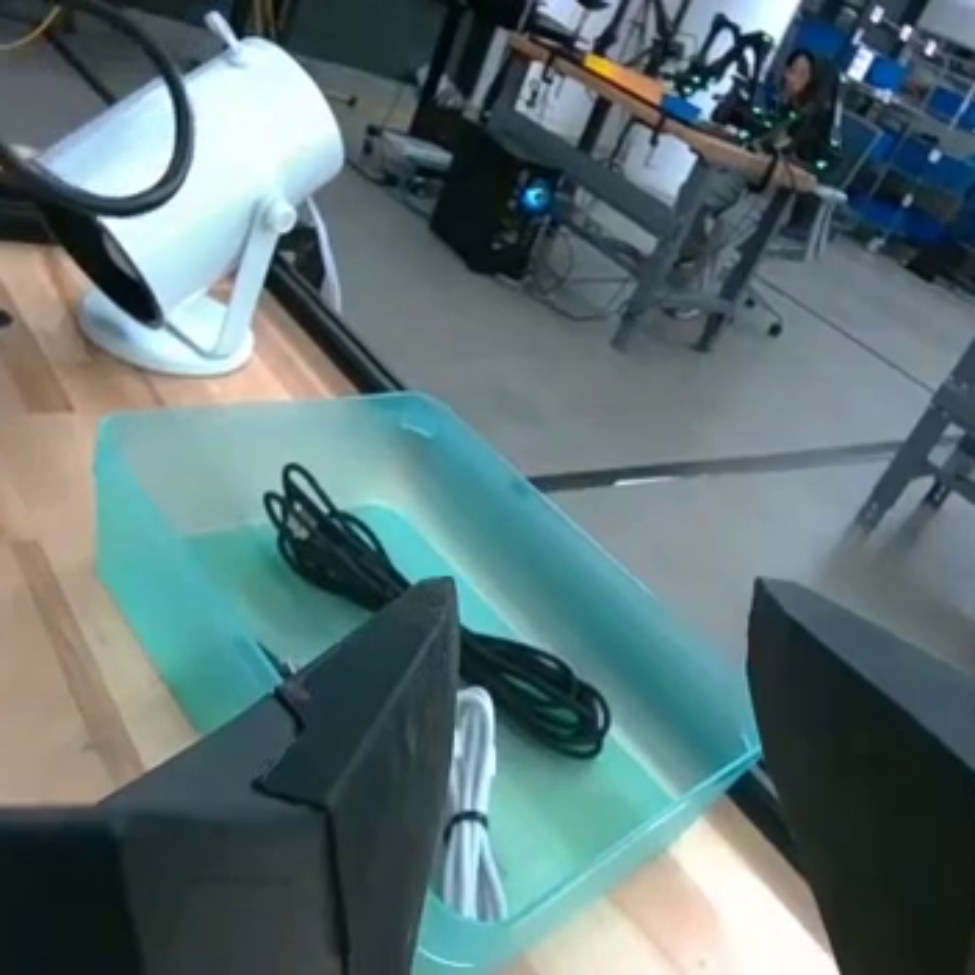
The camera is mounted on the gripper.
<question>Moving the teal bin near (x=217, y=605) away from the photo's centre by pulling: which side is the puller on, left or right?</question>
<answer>Left</answer>
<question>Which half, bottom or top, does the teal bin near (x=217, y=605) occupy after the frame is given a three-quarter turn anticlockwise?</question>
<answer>Top</answer>
